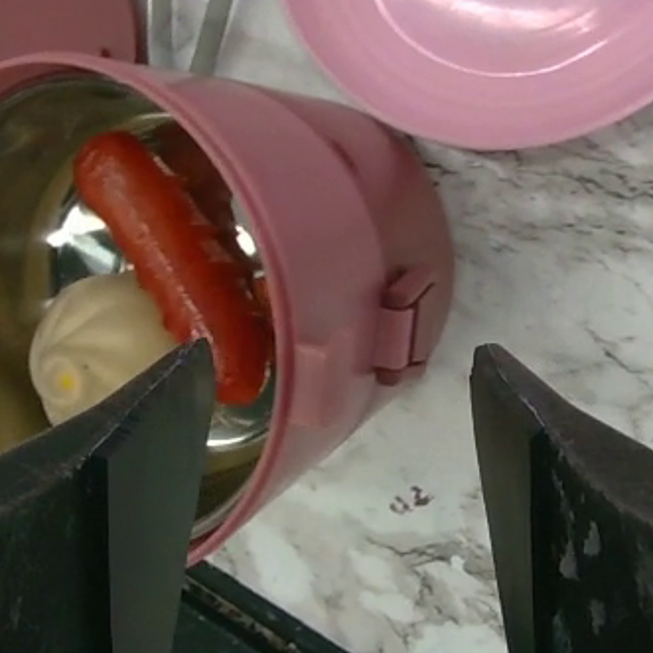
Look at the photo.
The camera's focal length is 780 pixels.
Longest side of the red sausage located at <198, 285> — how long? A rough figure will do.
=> Roughly 0.09 m.
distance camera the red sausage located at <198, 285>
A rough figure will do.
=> Estimated at 0.23 m.
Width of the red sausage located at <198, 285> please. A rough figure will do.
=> Best guess: 0.03 m.
